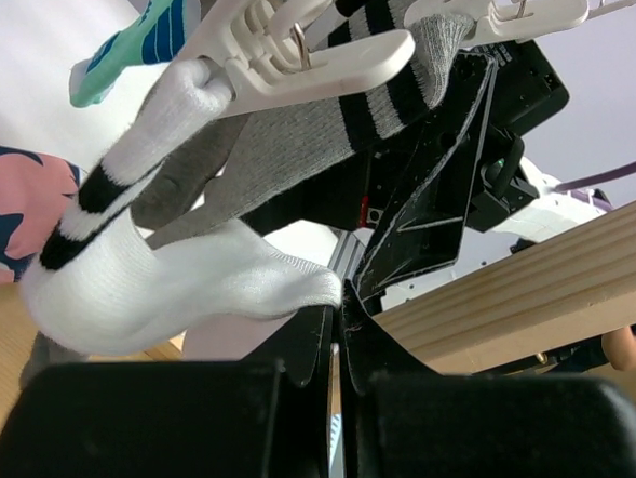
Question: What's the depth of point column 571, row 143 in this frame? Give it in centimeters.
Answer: Point column 571, row 143 sits about 70.1 centimeters away.

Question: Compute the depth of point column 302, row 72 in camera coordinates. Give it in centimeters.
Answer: 10.7 centimeters or so.

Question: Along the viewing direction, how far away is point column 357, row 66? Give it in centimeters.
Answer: I'd estimate 10.2 centimeters.

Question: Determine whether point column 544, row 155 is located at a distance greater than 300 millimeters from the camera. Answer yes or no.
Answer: Yes

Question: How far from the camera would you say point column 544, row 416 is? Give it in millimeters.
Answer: Approximately 31 millimeters.

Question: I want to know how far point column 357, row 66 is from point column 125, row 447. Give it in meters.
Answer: Straight line: 0.094 meters.

